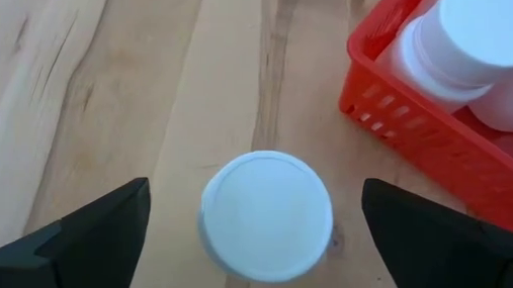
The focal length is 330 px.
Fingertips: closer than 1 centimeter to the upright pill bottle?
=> no
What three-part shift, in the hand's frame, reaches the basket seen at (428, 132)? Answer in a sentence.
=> It's 7.0 centimeters to the right, 1.2 centimeters up and 2.7 centimeters forward.
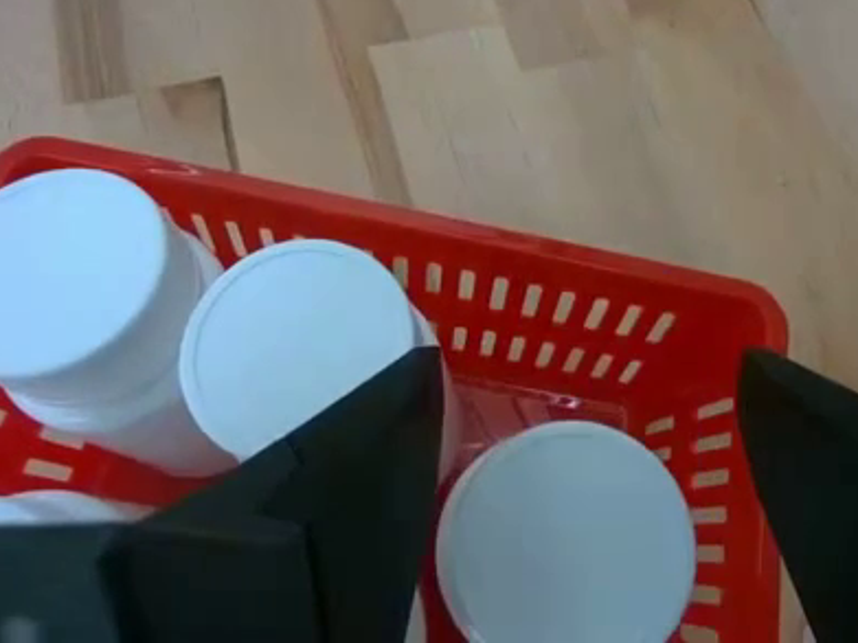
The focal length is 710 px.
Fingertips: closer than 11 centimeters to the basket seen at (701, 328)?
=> yes
